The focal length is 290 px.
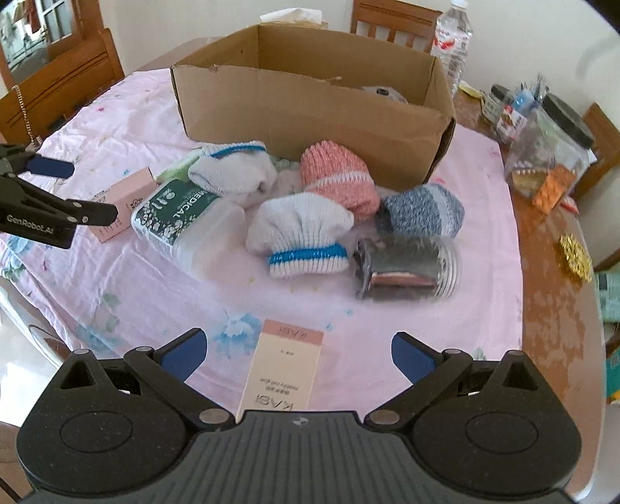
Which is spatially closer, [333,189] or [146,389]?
[146,389]

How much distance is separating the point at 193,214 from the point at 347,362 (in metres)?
0.16

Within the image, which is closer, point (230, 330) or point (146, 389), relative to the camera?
point (146, 389)

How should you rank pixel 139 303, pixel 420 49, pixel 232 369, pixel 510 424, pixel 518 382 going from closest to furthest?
pixel 510 424
pixel 518 382
pixel 232 369
pixel 139 303
pixel 420 49

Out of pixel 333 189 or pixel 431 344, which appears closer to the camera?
pixel 431 344

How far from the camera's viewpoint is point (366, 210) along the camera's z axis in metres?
0.24

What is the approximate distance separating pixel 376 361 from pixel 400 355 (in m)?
0.09

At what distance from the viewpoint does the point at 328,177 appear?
0.25 meters

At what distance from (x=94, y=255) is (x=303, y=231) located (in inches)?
8.12

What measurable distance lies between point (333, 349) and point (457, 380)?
0.14m

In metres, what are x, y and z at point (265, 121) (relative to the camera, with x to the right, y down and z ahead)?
(-0.035, -0.147, 0.265)

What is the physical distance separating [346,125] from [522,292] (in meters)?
0.24

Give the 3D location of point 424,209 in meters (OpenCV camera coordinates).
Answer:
(0.106, -0.049, 0.227)

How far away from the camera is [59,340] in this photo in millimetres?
186

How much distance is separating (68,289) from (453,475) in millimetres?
306

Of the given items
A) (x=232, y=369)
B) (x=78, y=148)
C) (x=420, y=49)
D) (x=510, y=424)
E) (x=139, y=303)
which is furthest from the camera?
(x=420, y=49)

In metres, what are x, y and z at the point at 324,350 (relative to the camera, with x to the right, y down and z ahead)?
(0.018, 0.060, 0.202)

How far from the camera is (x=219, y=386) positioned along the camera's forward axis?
184 millimetres

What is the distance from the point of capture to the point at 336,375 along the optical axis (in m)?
0.19

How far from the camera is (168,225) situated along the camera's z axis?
0.20 meters

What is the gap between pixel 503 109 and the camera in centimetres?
34.0

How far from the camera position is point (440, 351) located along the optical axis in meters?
0.20

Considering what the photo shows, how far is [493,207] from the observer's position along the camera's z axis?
11.42 inches
